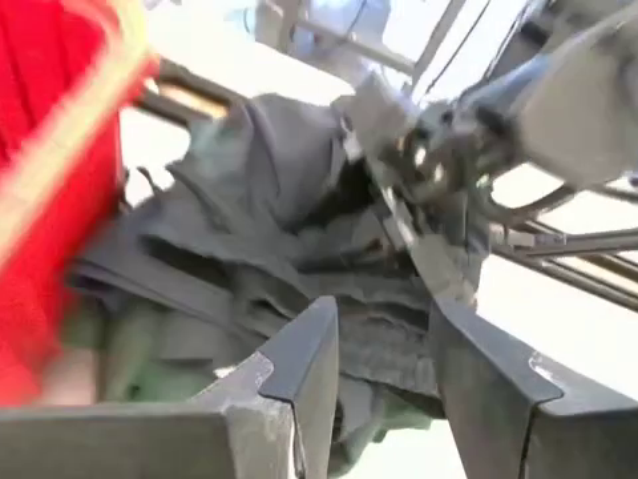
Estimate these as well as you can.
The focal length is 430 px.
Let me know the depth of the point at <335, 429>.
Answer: Estimated at 27.0 cm.
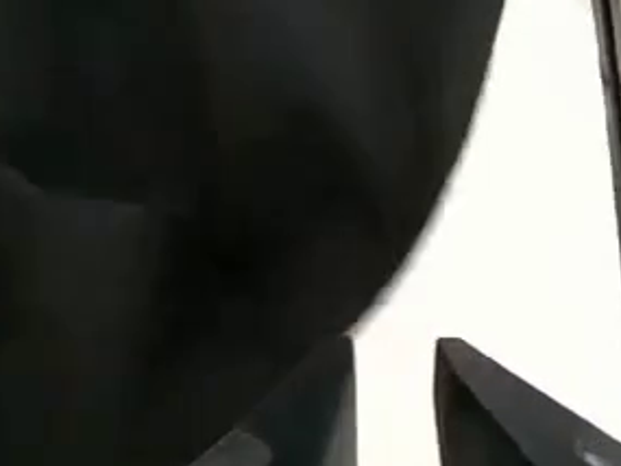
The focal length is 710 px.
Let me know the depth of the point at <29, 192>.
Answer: Estimated at 16.8 cm.
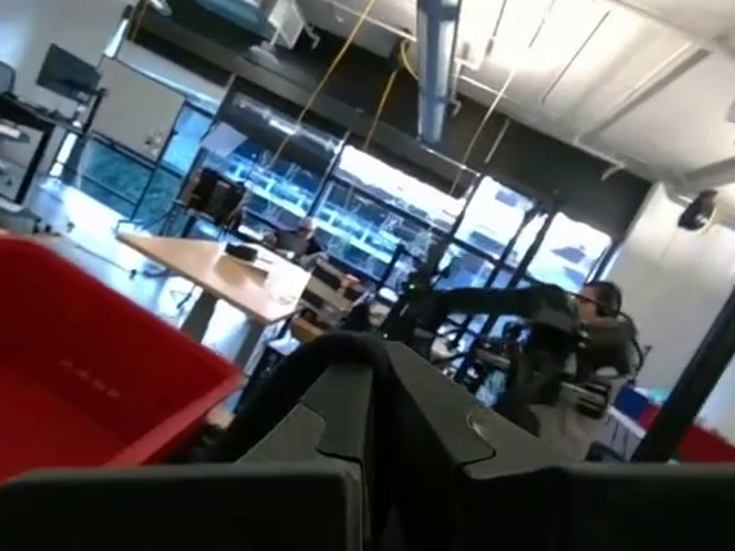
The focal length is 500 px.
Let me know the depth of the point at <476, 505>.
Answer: Estimated at 5.3 cm.
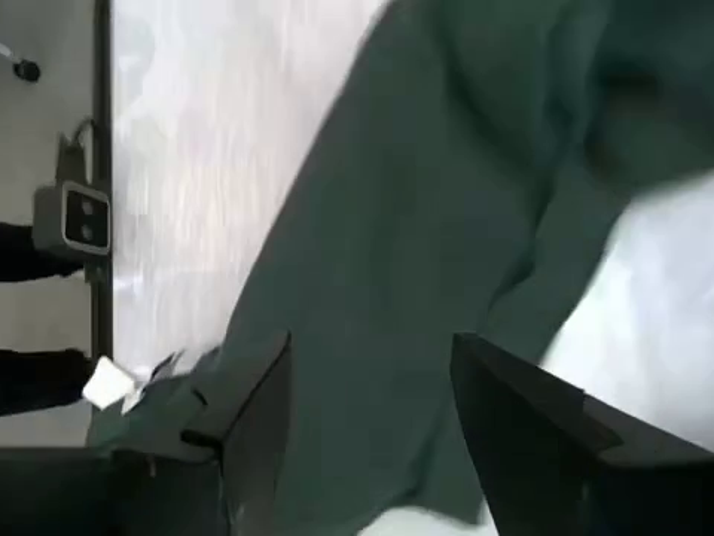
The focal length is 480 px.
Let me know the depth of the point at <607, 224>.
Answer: Estimated at 27.7 cm.
